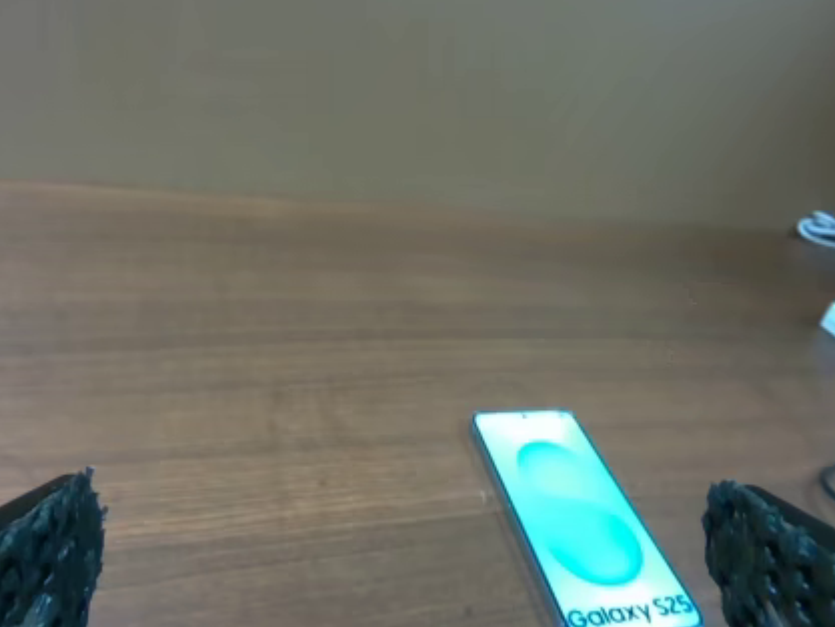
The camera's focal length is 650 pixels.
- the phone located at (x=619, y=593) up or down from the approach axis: down
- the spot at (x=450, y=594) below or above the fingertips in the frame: below
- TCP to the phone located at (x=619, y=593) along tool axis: 13.5 cm
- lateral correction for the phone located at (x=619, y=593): right 9.4 cm
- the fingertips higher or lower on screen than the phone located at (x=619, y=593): higher
